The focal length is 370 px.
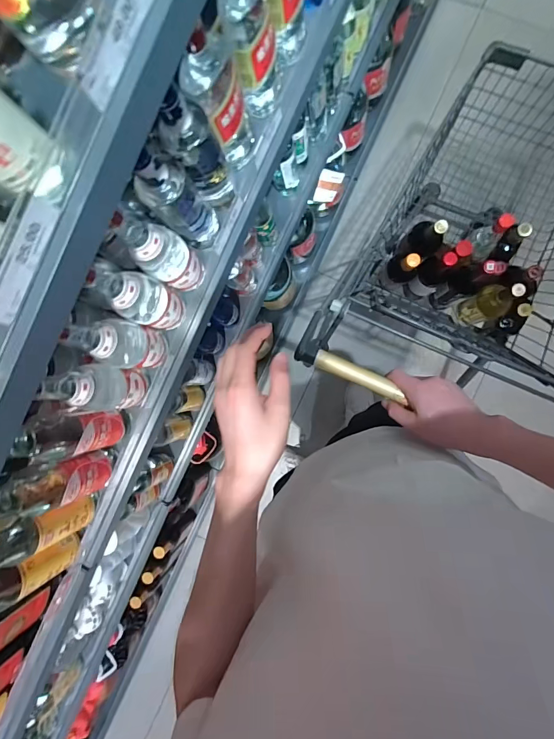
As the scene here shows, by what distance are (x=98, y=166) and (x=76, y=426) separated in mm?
357

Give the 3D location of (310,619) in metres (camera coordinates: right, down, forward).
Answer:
(0.029, 0.215, 0.317)

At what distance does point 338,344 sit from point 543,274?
0.689 meters

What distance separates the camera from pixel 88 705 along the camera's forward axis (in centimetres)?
120.0

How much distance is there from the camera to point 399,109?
1353mm

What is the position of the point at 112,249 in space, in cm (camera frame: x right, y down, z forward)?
(-25.7, -18.8, 57.5)

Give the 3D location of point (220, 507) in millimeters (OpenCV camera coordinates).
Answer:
(-60, 147, 392)

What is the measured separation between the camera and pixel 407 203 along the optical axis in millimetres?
1094

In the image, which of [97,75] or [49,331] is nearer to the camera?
[97,75]

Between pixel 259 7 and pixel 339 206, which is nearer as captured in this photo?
pixel 259 7

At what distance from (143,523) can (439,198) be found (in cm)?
122.8

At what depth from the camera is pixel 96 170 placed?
0.318 metres

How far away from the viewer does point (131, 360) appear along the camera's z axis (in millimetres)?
623

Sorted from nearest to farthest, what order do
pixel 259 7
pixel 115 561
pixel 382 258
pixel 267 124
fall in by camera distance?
pixel 259 7, pixel 267 124, pixel 115 561, pixel 382 258

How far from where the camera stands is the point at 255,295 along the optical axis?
0.974 metres

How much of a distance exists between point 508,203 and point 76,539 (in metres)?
1.282

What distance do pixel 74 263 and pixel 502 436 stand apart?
49.8 centimetres

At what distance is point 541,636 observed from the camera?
191mm

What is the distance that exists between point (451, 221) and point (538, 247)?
0.810ft

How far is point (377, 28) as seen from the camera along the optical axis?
0.942 meters

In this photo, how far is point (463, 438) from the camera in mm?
460

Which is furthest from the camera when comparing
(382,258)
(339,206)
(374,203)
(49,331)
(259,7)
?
(374,203)

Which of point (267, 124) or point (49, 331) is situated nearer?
point (49, 331)
